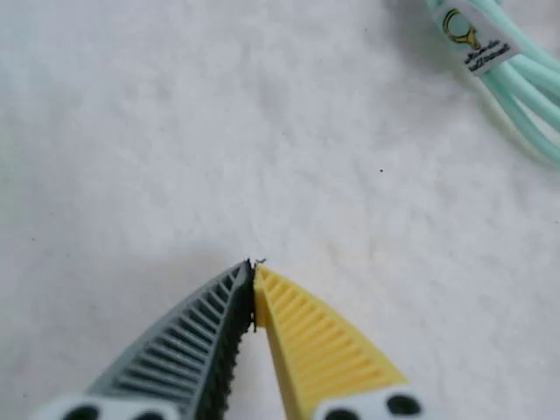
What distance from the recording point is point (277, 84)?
0.18m

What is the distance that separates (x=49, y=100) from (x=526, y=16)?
217mm

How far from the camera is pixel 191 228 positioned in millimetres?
174

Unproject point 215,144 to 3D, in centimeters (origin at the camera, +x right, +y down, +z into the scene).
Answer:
(-2.9, -3.0, 17.8)

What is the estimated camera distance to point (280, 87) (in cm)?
18.1

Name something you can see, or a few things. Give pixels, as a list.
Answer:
- teal cord (516, 78)

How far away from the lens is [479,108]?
17.2 cm

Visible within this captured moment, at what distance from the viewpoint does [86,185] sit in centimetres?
17.9

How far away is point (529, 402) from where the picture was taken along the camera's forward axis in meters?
0.16

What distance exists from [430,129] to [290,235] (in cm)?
7.8

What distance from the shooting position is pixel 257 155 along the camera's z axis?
0.18 metres

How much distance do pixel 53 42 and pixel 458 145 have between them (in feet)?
0.64

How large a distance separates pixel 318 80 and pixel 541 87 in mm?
90

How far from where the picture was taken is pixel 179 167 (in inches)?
6.99

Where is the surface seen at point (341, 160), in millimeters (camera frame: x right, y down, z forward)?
(27, -22, 175)
